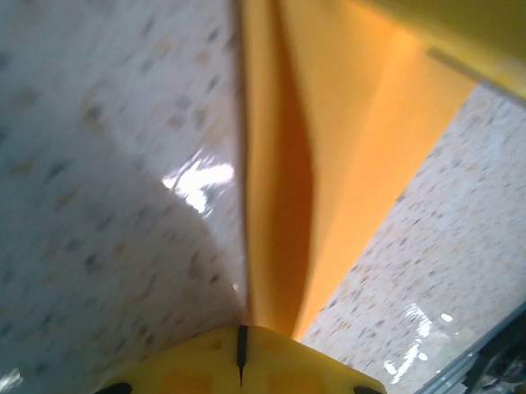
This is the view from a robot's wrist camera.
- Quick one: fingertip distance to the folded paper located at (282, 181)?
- 4.6cm
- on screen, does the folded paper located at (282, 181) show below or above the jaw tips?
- above
